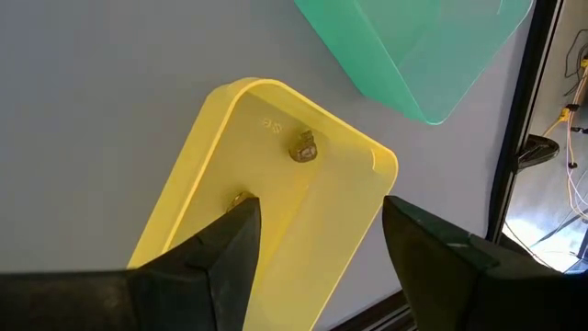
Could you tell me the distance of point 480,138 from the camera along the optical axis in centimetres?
35.7

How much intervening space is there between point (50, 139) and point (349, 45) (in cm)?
17.8

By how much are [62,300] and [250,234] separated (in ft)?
0.189

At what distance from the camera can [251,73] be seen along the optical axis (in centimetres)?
19.8

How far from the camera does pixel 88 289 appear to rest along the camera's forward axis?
3.5 centimetres

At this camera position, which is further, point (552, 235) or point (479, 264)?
point (552, 235)

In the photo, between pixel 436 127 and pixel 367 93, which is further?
pixel 436 127

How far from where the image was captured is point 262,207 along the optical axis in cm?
23.6

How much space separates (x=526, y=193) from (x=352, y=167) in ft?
9.638

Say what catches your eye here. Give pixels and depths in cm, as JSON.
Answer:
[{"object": "dark grey trinket", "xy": [303, 146], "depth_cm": 22.1}, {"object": "pale yellow bin", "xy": [275, 211], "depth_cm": 24.4}]

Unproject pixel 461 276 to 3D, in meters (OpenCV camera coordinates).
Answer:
(0.036, 0.024, 0.064)

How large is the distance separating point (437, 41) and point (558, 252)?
14.216 ft

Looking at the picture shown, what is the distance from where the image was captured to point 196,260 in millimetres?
63

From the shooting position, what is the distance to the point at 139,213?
193mm

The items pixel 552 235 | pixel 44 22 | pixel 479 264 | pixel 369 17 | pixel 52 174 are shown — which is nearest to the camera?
pixel 479 264

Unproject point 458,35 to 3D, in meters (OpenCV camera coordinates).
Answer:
(0.132, -0.103, 0.235)

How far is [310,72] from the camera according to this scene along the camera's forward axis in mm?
219

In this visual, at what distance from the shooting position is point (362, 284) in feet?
1.108
